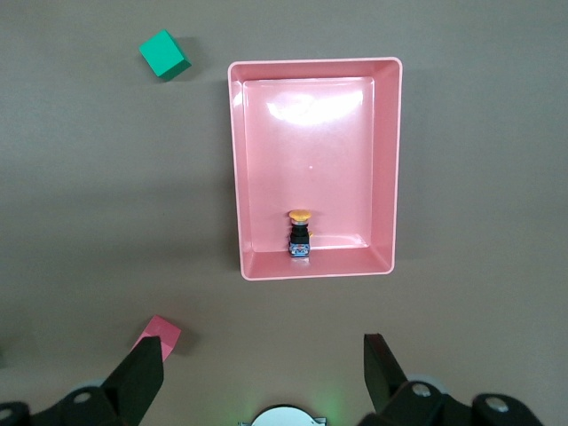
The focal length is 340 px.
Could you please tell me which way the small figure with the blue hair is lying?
Its hair is actually yellow-orange.
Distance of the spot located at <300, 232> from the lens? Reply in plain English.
That's 59.5 cm.
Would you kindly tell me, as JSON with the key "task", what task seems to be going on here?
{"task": "possibly picking up small objects and placing them in a container"}
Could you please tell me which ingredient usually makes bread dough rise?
Yeast, usually.
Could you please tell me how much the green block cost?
I'm sorry, but the photo can't show what the green block cost.
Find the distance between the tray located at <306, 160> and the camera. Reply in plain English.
59.3 cm or so.
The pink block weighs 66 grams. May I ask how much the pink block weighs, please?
The pink block weighs 66 grams.
